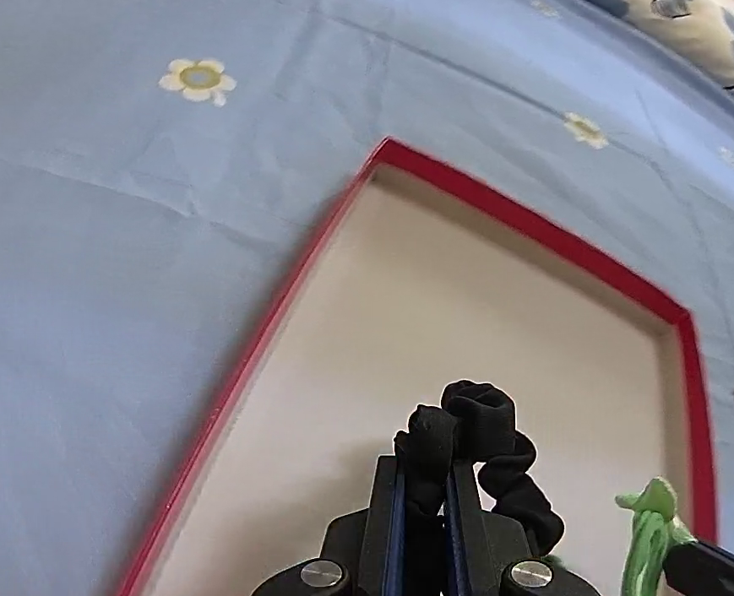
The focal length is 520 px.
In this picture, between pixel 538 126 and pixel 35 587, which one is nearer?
pixel 35 587

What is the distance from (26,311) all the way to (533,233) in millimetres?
253

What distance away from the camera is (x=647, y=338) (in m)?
0.28

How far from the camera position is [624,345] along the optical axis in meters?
0.27

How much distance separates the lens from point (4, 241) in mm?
182

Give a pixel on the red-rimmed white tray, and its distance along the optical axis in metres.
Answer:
(514,217), 0.279 metres

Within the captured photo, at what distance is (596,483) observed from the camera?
0.21 m

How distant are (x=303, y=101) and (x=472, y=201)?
11.9 cm

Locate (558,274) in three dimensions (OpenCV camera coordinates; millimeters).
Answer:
(109, -14, 285)

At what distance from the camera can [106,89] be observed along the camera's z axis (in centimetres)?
25.5

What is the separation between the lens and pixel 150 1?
32.1cm

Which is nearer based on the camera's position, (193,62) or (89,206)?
(89,206)

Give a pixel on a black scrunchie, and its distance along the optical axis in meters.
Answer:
(489, 453), 0.122 meters

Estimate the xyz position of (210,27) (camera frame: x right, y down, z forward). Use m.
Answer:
(-0.113, -0.190, 0.319)

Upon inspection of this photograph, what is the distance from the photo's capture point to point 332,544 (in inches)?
3.45

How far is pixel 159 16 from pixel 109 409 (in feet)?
0.94

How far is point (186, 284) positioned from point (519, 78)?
0.36 m

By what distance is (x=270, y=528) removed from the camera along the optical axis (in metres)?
0.16

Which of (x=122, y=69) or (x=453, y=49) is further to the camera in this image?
(x=453, y=49)
